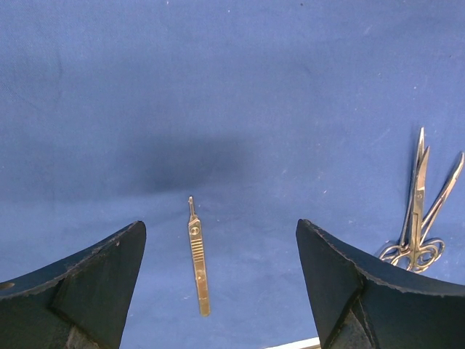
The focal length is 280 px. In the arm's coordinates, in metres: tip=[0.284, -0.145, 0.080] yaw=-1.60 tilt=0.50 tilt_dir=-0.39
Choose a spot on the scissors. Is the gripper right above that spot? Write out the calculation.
Scissors: at (420, 251)
Going straight down, the gripper lands at: (209, 180)
Gap right in the image ≈ 0.202 m
Gap up in the image ≈ -0.088 m
Image right, in the arm's axes = (cos(yaw), sin(yaw)) = (cos(-1.60), sin(-1.60)) = (-0.029, -1.000)
Image up, in the arm's axes = (-sin(yaw), cos(yaw)) = (1.000, -0.029)
Move = gap right × image right + gap up × image up = 0.202 × (-0.029, -1.000) + (-0.088) × (1.000, -0.029) = (-0.094, -0.199) m
New position = tip + move = (0.284, -0.145) + (-0.094, -0.199) = (0.190, -0.344) m
Distance to move = √((-0.094)² + (-0.199)²) = 0.220 m
Lined up (within 0.02 m)? 0.220 ≥ 0.02, so no
